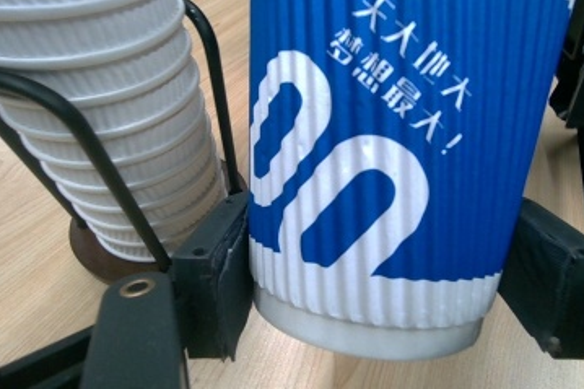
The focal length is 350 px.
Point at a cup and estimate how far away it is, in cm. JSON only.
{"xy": [400, 83], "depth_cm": 5.3}
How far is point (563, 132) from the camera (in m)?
0.326
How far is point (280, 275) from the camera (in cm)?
6.8
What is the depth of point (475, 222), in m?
0.062
